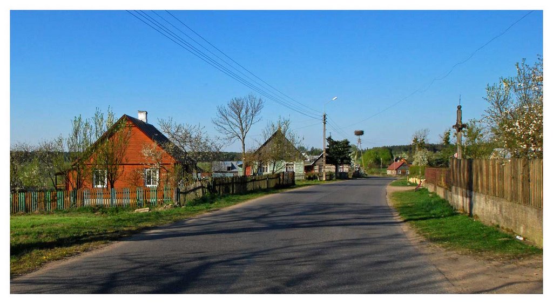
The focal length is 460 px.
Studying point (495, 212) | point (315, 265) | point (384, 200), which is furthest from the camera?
point (384, 200)

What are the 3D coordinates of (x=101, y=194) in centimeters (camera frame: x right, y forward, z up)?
(-795, 2095, -194)

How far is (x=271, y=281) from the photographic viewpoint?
653cm

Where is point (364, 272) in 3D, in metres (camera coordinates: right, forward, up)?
(1.36, 7.13, -1.86)

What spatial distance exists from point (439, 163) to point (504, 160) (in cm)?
4740

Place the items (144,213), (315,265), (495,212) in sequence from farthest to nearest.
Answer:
(144,213) > (495,212) > (315,265)

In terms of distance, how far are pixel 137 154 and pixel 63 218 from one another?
1610cm

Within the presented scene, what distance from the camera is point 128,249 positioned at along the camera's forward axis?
372 inches

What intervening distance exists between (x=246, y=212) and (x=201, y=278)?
10.3m

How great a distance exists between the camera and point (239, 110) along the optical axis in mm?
42656

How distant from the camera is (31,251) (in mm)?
9172

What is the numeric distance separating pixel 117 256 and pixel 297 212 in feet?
29.5

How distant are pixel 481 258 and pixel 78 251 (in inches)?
303

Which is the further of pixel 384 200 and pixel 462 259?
pixel 384 200

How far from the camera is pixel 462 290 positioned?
242 inches

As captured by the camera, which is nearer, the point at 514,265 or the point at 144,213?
the point at 514,265

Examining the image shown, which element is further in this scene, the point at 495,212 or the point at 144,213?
the point at 144,213

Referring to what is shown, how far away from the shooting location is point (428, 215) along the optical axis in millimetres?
16141

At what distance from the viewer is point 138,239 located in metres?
10.8

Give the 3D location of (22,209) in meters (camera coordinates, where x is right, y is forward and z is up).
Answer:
(-11.65, 21.16, -2.62)

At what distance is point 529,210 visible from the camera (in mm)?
9211

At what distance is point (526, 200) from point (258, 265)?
5809mm

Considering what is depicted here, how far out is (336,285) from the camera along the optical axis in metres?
6.31
